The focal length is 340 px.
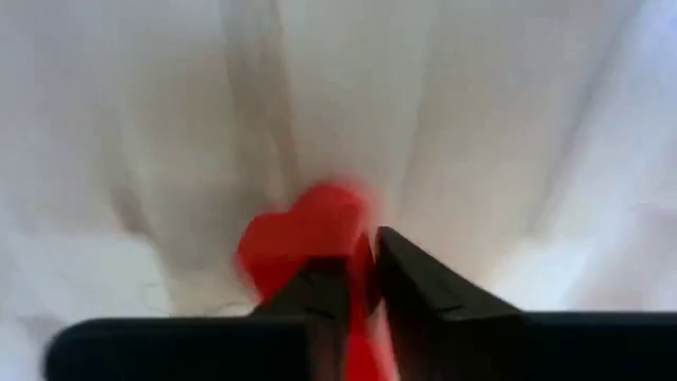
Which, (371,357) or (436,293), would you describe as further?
(371,357)

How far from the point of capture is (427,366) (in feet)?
0.211

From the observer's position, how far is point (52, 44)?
0.085 metres

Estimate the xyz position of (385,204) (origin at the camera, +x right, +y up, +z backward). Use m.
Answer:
(0.017, -0.006, -0.118)

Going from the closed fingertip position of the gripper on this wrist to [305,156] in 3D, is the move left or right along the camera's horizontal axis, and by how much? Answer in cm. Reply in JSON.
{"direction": "left", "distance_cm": 2.0}

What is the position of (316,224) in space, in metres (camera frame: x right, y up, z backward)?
(-0.006, -0.010, -0.097)

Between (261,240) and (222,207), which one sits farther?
(222,207)

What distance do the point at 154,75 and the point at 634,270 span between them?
0.193 metres

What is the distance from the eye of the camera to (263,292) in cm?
9.1

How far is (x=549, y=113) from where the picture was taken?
103 mm

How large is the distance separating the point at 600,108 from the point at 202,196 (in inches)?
5.00

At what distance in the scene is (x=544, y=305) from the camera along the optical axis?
6.01 inches

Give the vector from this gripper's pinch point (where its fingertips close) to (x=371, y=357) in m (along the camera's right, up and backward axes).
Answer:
(-0.001, -0.029, 0.014)

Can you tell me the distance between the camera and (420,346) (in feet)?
0.222

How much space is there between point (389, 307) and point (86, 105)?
0.322 ft

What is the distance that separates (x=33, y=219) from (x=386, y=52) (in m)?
0.124

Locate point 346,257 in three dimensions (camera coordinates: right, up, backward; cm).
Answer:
(0.2, -1.7, -8.2)

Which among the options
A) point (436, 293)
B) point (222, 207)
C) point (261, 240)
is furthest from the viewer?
point (222, 207)

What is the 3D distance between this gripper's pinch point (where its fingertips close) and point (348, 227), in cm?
1.7

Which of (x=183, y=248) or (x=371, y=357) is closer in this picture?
(x=371, y=357)

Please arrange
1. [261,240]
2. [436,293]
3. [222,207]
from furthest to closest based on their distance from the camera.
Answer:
[222,207] → [261,240] → [436,293]

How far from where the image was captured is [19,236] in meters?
0.115

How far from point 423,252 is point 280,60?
0.062 metres

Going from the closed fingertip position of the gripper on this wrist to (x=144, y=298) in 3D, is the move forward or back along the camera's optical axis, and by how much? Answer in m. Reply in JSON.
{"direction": "forward", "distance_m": 0.026}

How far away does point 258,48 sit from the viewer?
3.49 inches

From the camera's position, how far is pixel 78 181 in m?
0.106

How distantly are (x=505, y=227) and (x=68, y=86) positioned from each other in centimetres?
14.5
